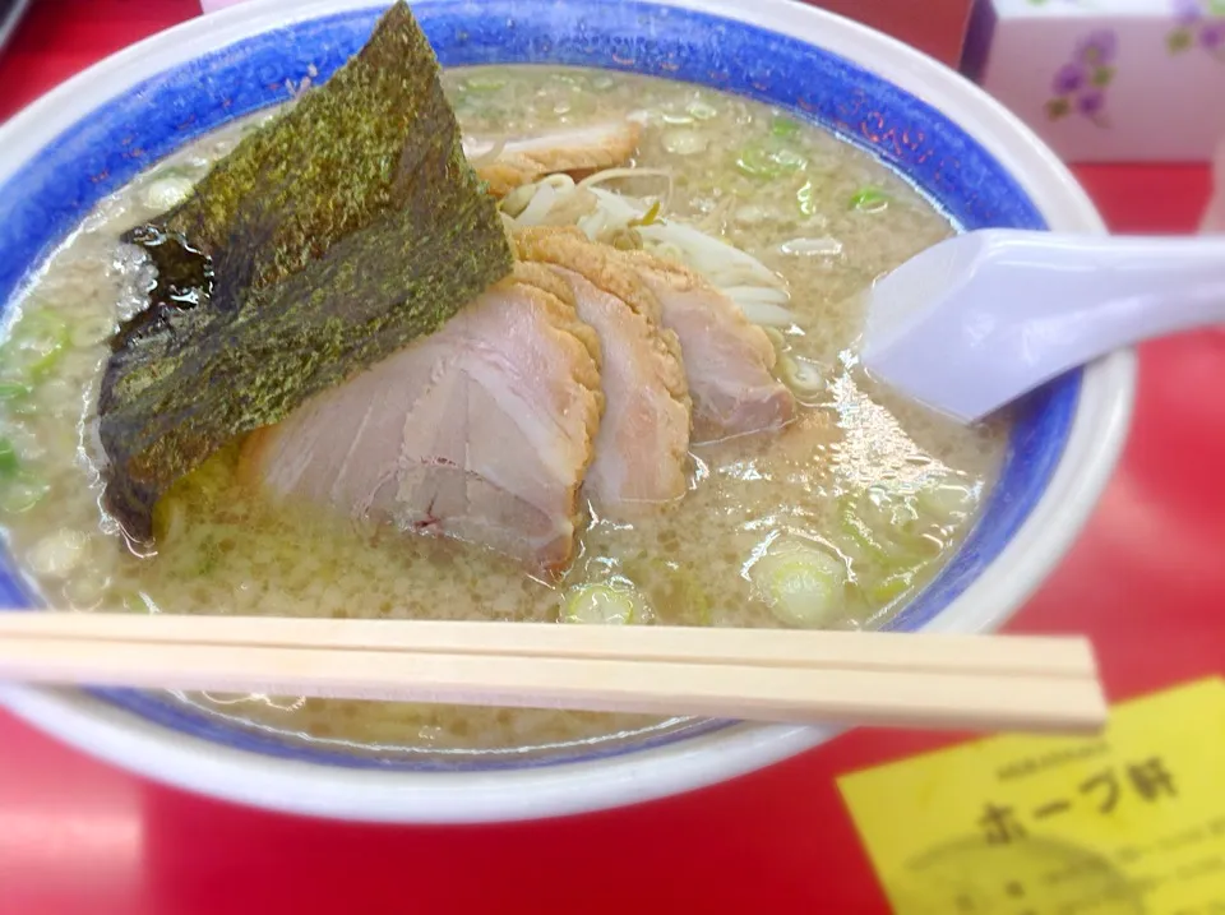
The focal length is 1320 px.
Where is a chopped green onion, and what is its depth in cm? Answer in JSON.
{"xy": [800, 582], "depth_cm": 23.1}
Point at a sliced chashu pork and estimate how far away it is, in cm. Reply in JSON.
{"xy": [458, 429], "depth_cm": 23.4}
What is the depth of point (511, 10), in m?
0.320
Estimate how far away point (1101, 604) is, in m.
0.256
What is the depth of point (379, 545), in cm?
24.0
